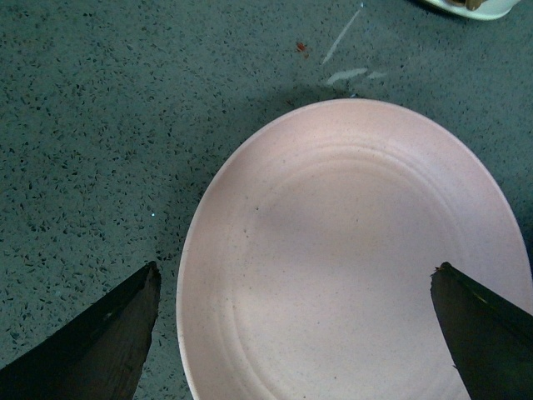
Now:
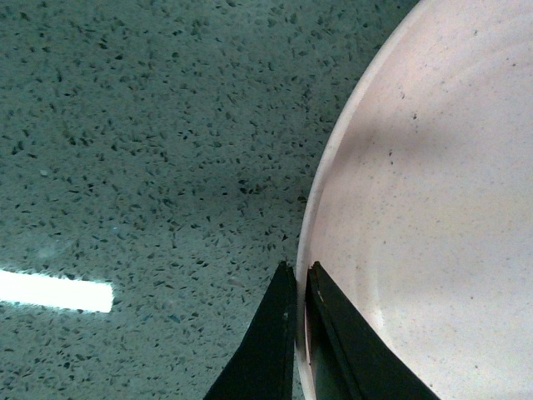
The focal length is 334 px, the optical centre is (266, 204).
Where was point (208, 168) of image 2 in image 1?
[134, 243]
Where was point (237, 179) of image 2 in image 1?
[154, 249]
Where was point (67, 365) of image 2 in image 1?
out of view
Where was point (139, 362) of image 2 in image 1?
out of view
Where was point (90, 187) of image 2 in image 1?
[44, 260]
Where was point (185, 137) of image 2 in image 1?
[118, 223]
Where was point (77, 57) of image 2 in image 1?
[46, 174]
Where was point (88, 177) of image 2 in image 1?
[43, 253]
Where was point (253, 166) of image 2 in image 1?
[165, 240]
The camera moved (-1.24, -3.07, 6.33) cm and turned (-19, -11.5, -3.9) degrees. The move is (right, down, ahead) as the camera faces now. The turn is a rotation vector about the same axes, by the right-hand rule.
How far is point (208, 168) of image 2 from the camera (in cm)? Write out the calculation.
Same point in image 1: (134, 243)
Lens distortion: small
Corrected for the turn = (134, 243) rotated by (19, 11.5, 3.9) degrees = (207, 125)
Parallax in y = 125 − 168 = -43 px
Pixels from centre = 125 − 204 = -79 px
Depth = (focal length × move down − pixels from centre × move ahead) / parallax = (334 × (-3.07) − (-79) × 6.33) / (-43) = (-1025.38 − (-500.07)) / (-43) = -525.31 / (-43) = 12.2 cm
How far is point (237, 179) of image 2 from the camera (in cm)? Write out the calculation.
Same point in image 1: (154, 249)
Lens distortion: small
Corrected for the turn = (154, 249) rotated by (19, 11.5, 3.9) degrees = (225, 132)
Parallax in y = 132 − 179 = -47 px
Pixels from centre = 132 − 204 = -72 px
Depth = (focal length × move down − pixels from centre × move ahead) / parallax = (334 × (-3.07) − (-72) × 6.33) / (-47) = (-1025.38 − (-455.76)) / (-47) = -569.62 / (-47) = 12.1 cm
